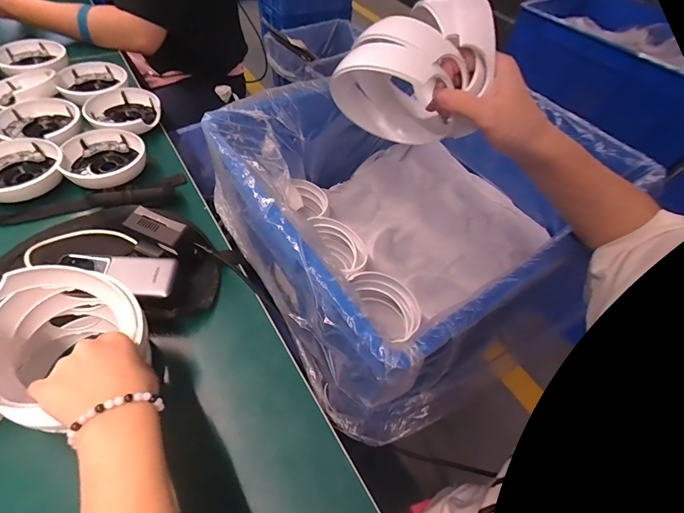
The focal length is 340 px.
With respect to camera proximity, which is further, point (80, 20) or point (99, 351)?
point (80, 20)

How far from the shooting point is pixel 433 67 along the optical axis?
0.272m

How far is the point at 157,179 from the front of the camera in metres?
0.544

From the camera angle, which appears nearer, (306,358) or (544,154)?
(544,154)

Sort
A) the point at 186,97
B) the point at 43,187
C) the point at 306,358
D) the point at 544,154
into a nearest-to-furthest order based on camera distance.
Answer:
the point at 544,154 → the point at 306,358 → the point at 43,187 → the point at 186,97

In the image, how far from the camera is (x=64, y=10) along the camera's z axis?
74.3 centimetres

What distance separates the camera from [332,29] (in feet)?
6.701

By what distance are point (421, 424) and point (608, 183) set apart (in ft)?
1.037

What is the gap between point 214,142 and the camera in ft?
1.383

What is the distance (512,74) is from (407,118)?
11.2 cm

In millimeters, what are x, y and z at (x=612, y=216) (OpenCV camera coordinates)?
(266, -40, 338)

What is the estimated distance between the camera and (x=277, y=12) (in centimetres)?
216.5

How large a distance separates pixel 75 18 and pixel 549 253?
103.2 cm

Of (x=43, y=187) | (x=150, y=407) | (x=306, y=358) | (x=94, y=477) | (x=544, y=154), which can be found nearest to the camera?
(x=94, y=477)

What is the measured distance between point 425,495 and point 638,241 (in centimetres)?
47.8

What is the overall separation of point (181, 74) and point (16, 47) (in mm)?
384

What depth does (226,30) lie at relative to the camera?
3.248 feet

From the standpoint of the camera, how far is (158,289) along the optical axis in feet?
1.242

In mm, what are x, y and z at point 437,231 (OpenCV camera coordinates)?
(174, -46, 630)

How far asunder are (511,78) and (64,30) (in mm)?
973

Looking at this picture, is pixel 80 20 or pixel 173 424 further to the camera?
pixel 80 20

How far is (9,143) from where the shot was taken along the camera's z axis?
1.679 ft

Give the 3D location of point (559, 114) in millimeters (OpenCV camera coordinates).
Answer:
(378, -247, 598)
